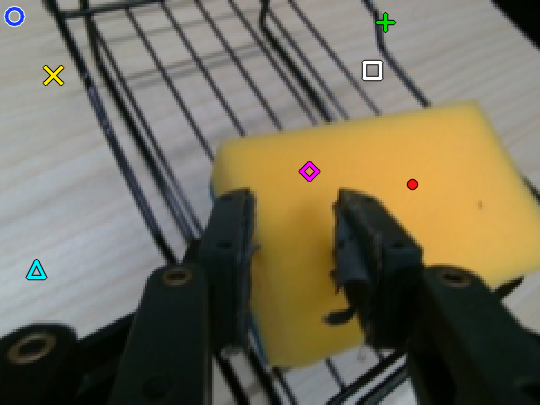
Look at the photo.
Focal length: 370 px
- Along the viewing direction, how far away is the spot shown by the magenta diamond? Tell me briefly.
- Roughly 0.127 metres.
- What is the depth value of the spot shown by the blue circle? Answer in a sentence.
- The camera is 0.196 metres from the spot shown by the blue circle.
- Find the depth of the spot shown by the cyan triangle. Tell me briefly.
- Around 0.148 metres.
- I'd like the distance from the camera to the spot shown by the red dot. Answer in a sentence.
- I'd say 0.137 metres.
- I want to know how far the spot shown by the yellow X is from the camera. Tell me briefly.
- Depth: 0.187 metres.
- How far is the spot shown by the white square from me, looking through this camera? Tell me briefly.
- 0.246 metres or so.
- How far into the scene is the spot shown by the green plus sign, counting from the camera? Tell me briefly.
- Around 0.271 metres.
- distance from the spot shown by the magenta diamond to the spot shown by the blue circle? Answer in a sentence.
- The distance is about 0.192 metres.
